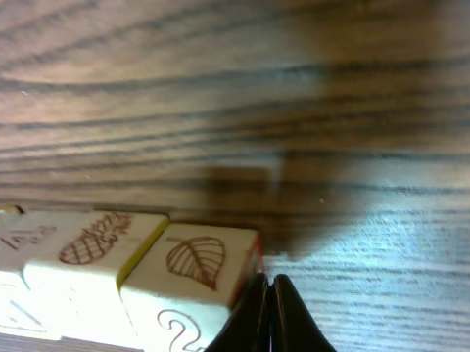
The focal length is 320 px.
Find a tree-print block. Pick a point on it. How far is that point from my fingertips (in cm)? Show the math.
Where the fingertips would meet: pixel (268, 291), depth ≈ 9.5 cm
Tree-print block: pixel (195, 260), depth ≈ 8.8 cm
Forward = object depth - fingertip depth = 8.8 - 9.5 = -0.7 cm
Right of the fingertips ≈ -2.0 cm
Down from the fingertips ≈ -1.1 cm
Straight-line distance = √(forward² + right² + down²) = √((-0.7)² + (-2.0)² + (-1.1)²) = 2.4 cm
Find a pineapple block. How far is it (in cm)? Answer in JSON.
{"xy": [74, 274], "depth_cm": 8.4}
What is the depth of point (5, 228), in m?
0.110
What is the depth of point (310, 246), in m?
0.099
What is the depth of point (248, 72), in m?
0.078
